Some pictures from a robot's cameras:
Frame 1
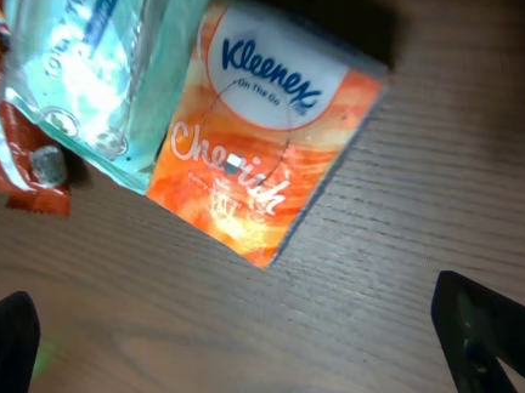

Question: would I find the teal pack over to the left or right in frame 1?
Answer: Left

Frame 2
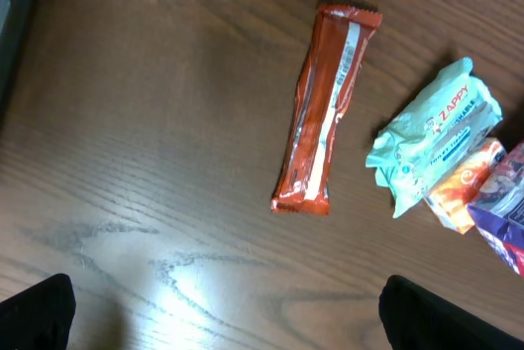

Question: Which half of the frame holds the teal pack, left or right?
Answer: Right

